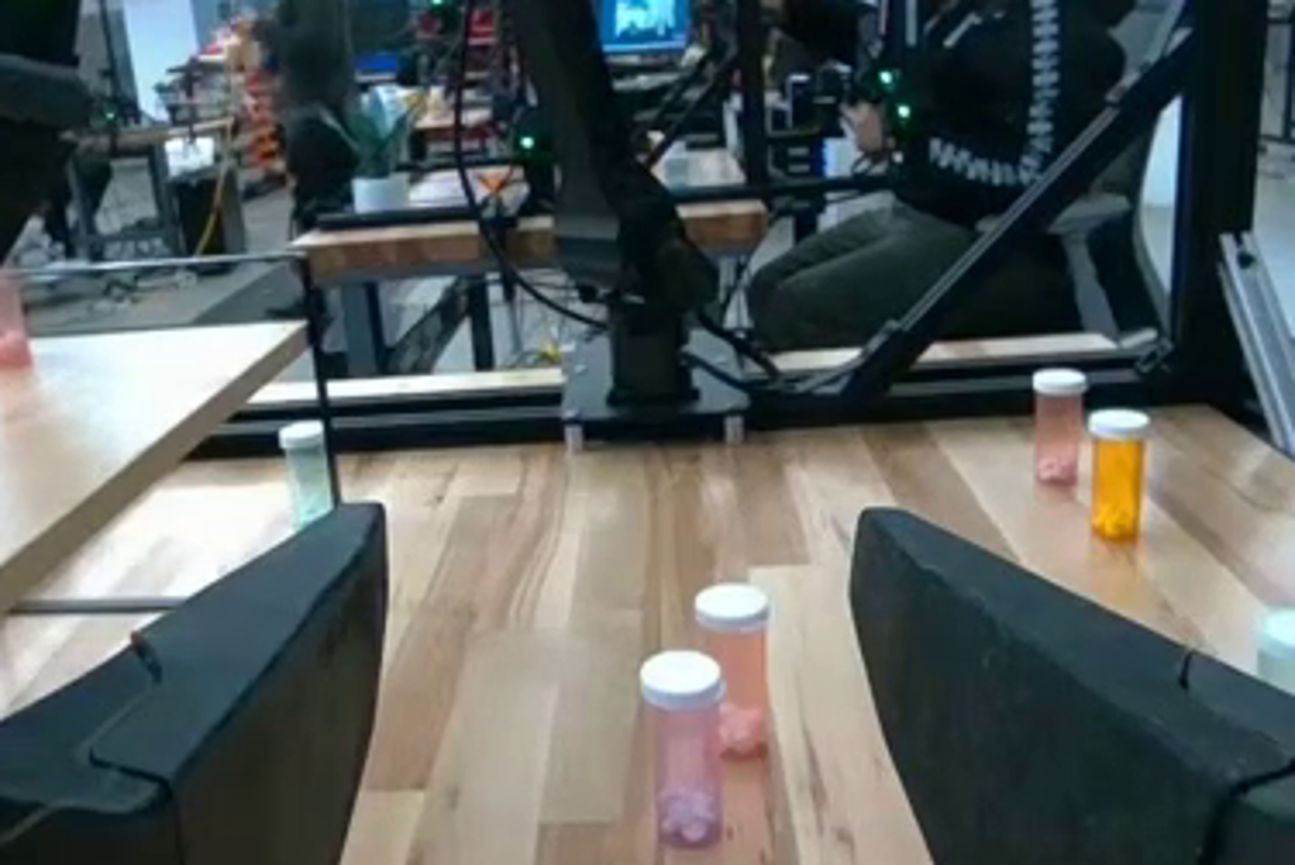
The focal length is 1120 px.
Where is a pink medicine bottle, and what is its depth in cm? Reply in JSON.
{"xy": [683, 684], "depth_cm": 35.8}
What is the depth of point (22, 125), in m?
0.421
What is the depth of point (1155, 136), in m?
0.817
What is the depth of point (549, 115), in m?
0.692
